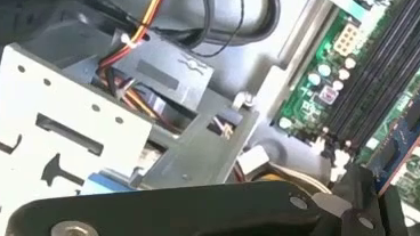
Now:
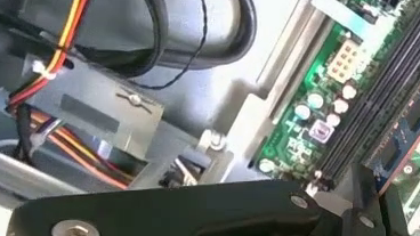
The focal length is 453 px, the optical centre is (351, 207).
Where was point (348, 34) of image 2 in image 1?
[350, 18]
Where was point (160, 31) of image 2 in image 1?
[209, 14]
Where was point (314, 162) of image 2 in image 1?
[322, 121]
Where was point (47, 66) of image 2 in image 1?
[131, 38]
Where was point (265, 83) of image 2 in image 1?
[285, 57]
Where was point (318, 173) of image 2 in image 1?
[326, 129]
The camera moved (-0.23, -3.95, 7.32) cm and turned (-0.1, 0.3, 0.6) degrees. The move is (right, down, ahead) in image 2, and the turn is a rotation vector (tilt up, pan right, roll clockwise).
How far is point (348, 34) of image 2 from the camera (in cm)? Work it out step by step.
In image 1: (350, 18)
Lens distortion: small
With the camera's turn undone = (350, 18) rotated by (0.1, -0.3, -0.6) degrees = (346, 17)
Disparity in y = 17 - 34 = -17 px
Pixels from centre = 17 - 207 = -190 px
Depth = (focal length × move down - pixels from centre × move ahead) / disparity = (453 × (-3.95) - (-190) × 7.32) / (-17) = (-1789.35 - (-1390.8)) / (-17) = -398.55 / (-17) = 23.4 cm
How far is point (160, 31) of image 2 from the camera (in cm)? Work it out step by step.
In image 1: (209, 14)
Lens distortion: small
With the camera's turn undone = (209, 14) rotated by (0.1, -0.3, -0.6) degrees = (204, 14)
Disparity in x = 204 - 160 = 44 px
Pixels from centre = 204 - 351 = -147 px
Depth = (focal length × move right - pixels from centre × move ahead) / disparity = (453 × (-0.23) - (-147) × 7.32) / 44 = (-104.19 - (-1076.04)) / 44 = 971.85 / 44 = 22.1 cm
